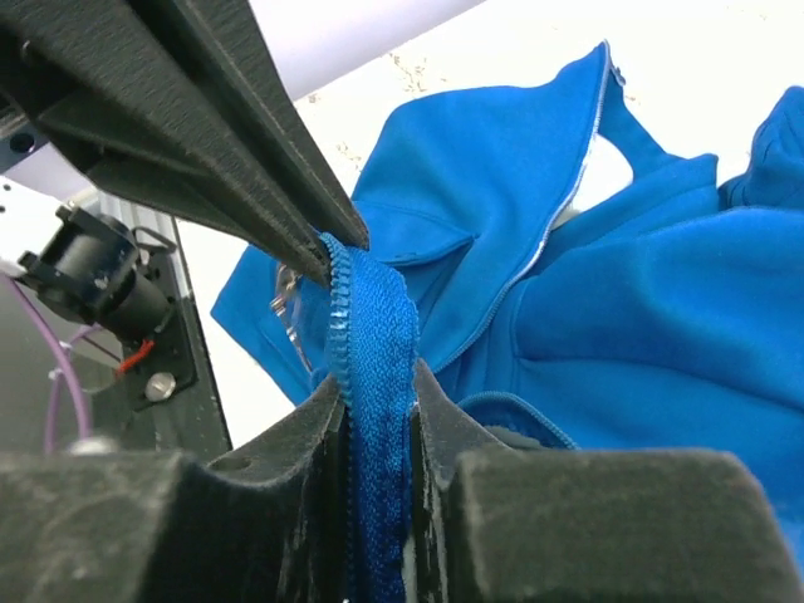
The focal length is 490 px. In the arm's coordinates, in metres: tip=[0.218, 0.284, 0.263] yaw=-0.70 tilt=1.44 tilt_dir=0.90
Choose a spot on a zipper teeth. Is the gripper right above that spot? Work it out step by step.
Zipper teeth: at (601, 93)
Where the gripper would land: (386, 369)
Error right in the picture ≈ 0.131 m
Error up in the picture ≈ 0.278 m
Picture right, in the arm's axes = (cos(yaw), sin(yaw)) = (cos(-0.70), sin(-0.70)) = (0.765, -0.644)
Picture up, in the arm's axes = (-sin(yaw), cos(yaw)) = (0.644, 0.765)
Move = error right * picture right + error up * picture up = 0.131 * (0.765, -0.644) + 0.278 * (0.644, 0.765) = (0.279, 0.128) m
Goal = tip + move = (0.218, 0.284) + (0.279, 0.128) = (0.497, 0.412) m
Length of the move = sqrt(0.279^2 + 0.128^2) = 0.307 m
Lined up (within 0.02 m)? 0.307 >= 0.02, so no
